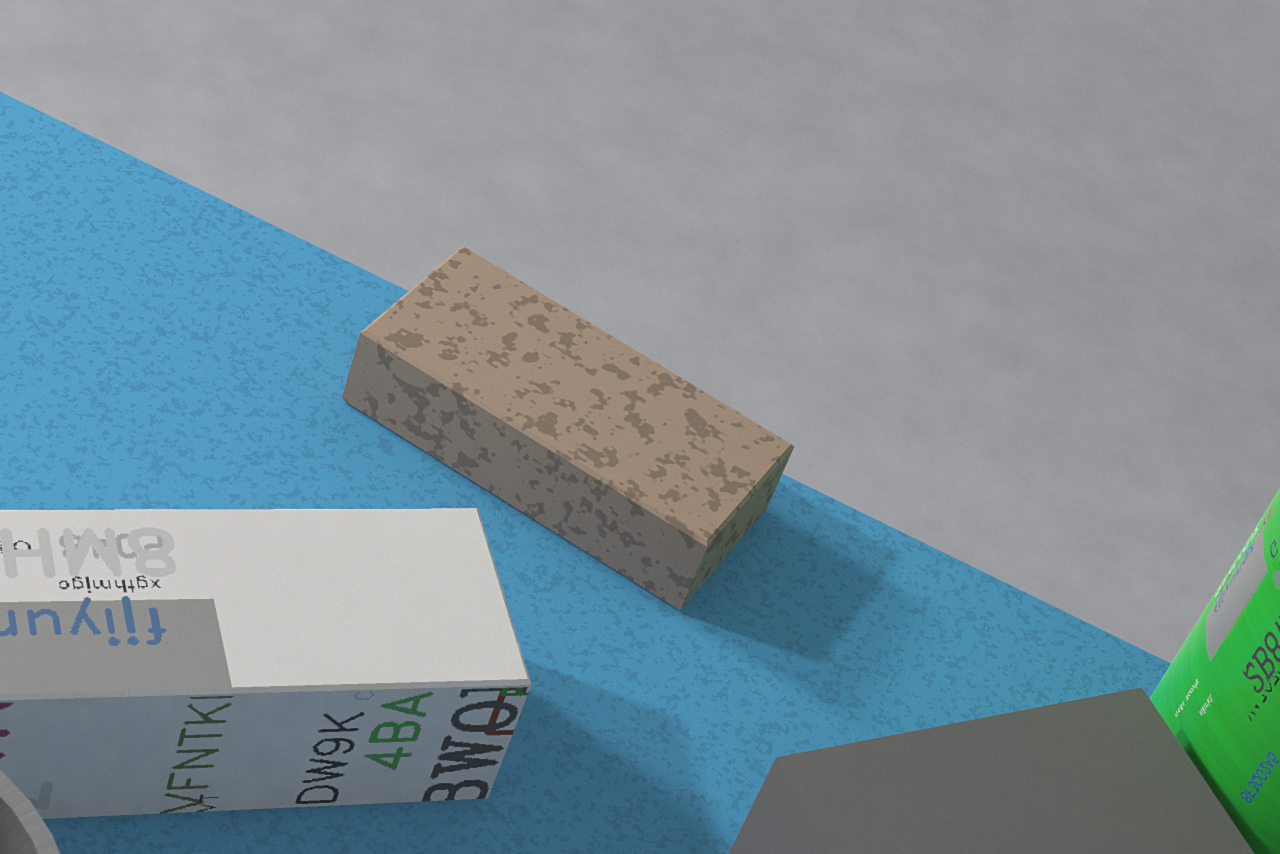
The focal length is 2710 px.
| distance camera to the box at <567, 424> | 22.8 in |
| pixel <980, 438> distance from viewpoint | 79.5 in |
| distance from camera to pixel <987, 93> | 93.0 in |
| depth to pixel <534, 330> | 23.5 in |
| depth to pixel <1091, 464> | 80.1 in |
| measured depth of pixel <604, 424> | 22.9 in |
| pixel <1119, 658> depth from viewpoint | 23.9 in |
